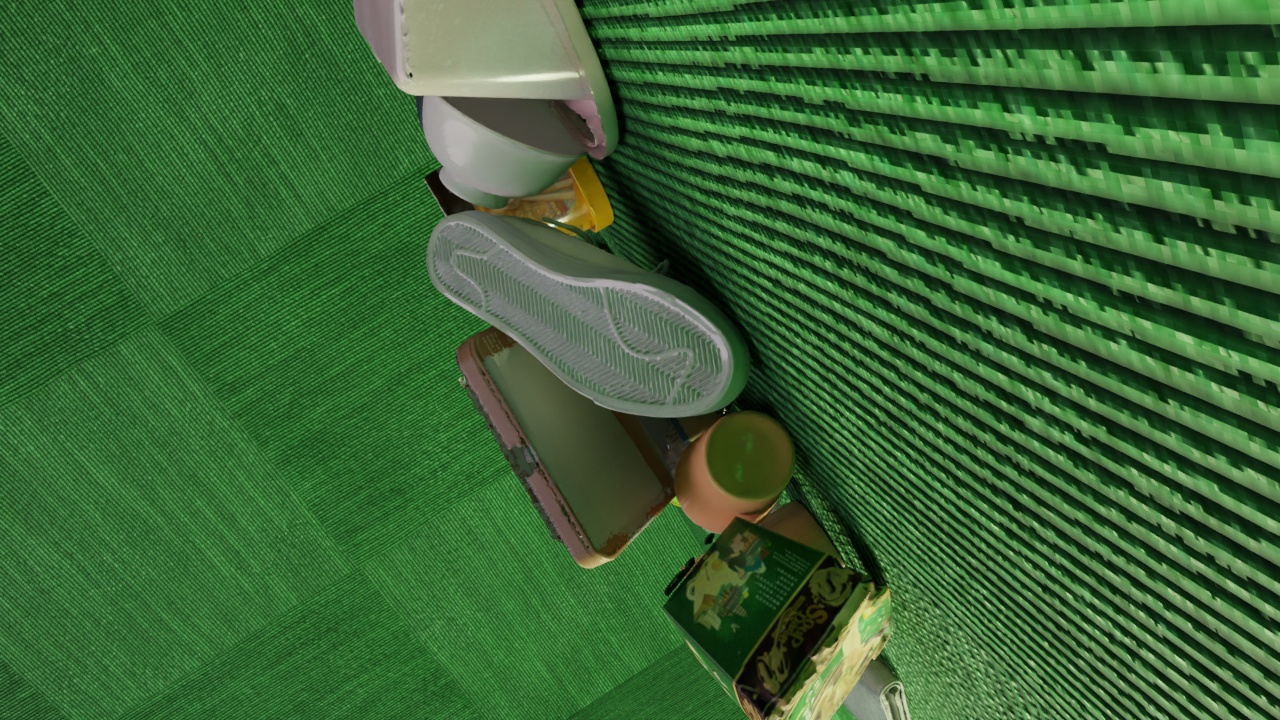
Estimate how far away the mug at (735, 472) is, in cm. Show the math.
Edges: (780, 423), (687, 517)
Physical span parallel to the image plane ≈ 9.0 cm
Span in pixels = sqrt((780 - 687)^2 + (517 - 423)^2) = 132 px
Focal length ≈ 920 px
Distance from the camera = focal length * physical span / span in pixels = 920 * 9.0 / 132 = 62.7 cm
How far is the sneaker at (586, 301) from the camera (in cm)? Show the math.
Edges: (427, 250), (745, 387)
Physical span parallel to the image plane ≈ 22.8 cm
Span in pixels = sqrt((745 - 427)^2 + (387 - 250)^2) = 346 px
Distance from the camera = focal length * physical span / span in pixels = 920 * 22.8 / 346 = 60.6 cm
